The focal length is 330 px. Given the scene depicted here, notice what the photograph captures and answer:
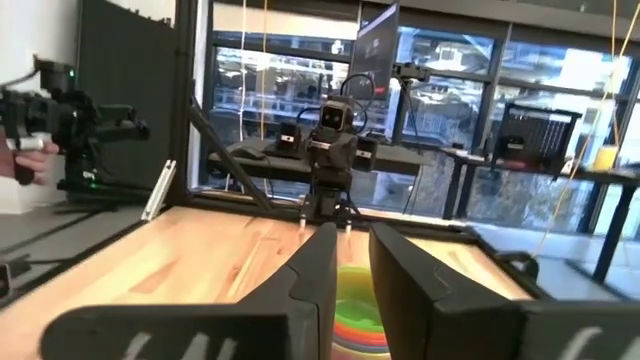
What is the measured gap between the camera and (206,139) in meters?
0.732

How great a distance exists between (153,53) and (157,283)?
3380 millimetres

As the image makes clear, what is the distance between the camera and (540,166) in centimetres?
225.8

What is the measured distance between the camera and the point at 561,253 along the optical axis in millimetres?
3321

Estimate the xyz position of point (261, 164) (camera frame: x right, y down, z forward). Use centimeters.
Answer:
(-22.2, -5.6, 112.5)

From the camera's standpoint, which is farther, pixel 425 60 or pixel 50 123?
pixel 425 60

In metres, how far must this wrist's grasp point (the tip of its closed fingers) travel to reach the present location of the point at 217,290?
0.405

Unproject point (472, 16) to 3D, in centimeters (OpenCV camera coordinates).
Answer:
(157.2, -175.7, 343.0)

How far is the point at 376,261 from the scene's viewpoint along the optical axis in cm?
9.3

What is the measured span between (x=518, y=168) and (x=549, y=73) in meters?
2.004

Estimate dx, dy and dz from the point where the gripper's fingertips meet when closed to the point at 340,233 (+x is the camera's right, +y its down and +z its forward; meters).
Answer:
(0.024, 0.102, 0.628)

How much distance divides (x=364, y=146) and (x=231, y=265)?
0.318 meters

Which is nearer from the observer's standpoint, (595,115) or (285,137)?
(285,137)

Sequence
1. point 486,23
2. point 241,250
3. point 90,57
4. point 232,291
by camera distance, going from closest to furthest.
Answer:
point 232,291
point 241,250
point 90,57
point 486,23

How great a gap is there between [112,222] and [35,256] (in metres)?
0.168

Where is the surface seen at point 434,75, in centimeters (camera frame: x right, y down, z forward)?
(120.7, -116.5, 357.1)

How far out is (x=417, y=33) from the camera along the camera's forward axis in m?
3.498

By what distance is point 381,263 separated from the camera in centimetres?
8.8

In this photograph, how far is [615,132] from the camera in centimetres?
358.8

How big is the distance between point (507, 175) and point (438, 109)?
1.058 m

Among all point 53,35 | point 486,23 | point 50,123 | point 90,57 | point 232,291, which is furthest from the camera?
point 486,23

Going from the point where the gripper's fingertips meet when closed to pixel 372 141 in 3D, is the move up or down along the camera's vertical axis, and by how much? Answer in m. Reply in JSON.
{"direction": "up", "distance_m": 0.093}

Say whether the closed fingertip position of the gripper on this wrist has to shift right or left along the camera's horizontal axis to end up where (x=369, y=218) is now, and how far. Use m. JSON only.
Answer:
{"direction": "right", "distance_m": 0.102}

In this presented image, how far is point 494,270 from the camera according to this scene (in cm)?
64.6

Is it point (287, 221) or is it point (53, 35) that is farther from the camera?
point (53, 35)

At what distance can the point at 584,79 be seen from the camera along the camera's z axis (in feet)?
11.574

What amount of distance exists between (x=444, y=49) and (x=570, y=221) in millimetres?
2430
